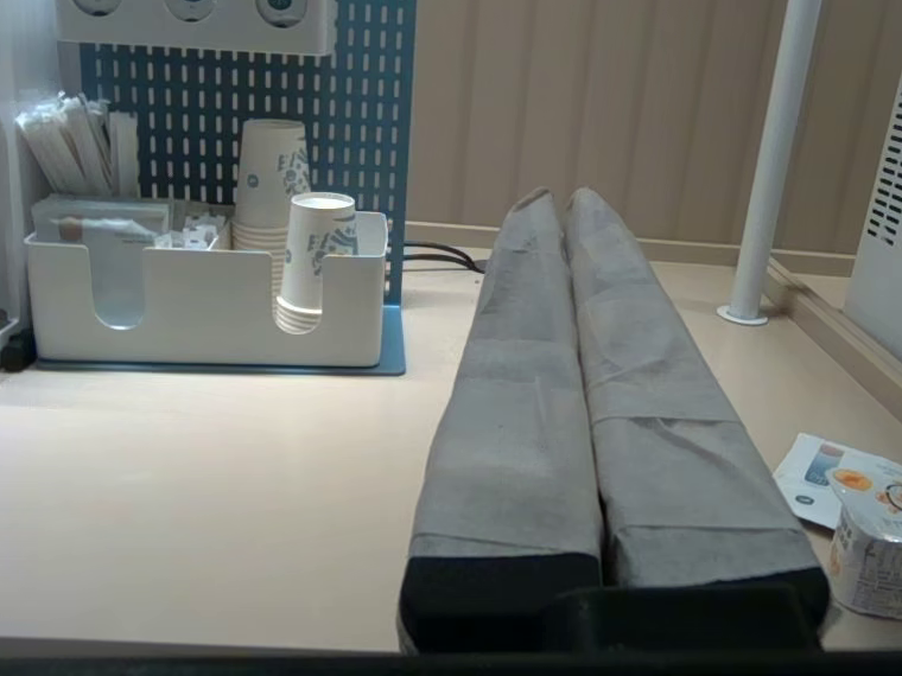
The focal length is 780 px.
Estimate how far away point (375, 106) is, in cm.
73.6
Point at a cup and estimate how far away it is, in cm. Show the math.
Position in the image: (274, 150)
Endpoints: (270, 229), (277, 120)
Apparent span = sqrt((277 - 270)^2 + (229 - 120)^2) = 109 px
Real span: about 9.4 cm
Distance from the camera = focal length * real span / apparent span = 780 * 9.4 / 109 = 67.3 cm
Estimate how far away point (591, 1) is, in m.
0.963
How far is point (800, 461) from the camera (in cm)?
58.2
